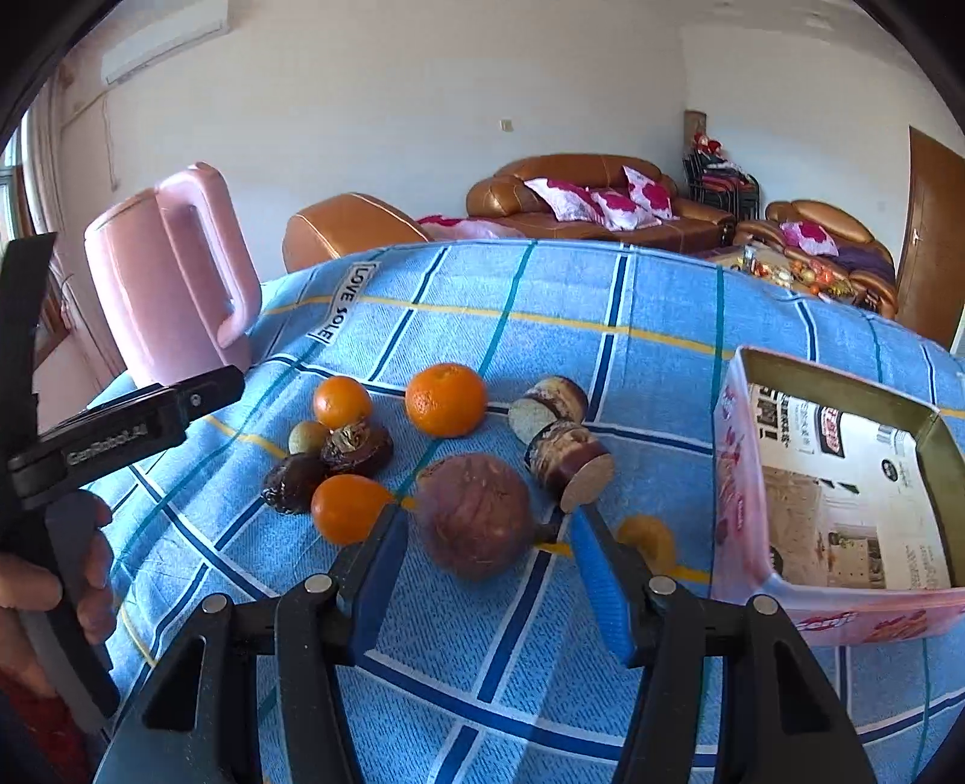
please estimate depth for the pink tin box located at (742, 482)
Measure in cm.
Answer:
Approximately 12.4 cm
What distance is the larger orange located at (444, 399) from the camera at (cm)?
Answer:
Approximately 19.4 cm
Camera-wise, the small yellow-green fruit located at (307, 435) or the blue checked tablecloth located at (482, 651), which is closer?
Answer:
The blue checked tablecloth
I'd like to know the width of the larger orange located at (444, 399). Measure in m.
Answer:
Approximately 0.046 m
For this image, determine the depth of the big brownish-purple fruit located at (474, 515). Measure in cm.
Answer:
Approximately 12.2 cm
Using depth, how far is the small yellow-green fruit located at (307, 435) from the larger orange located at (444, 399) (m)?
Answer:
Approximately 0.084 m
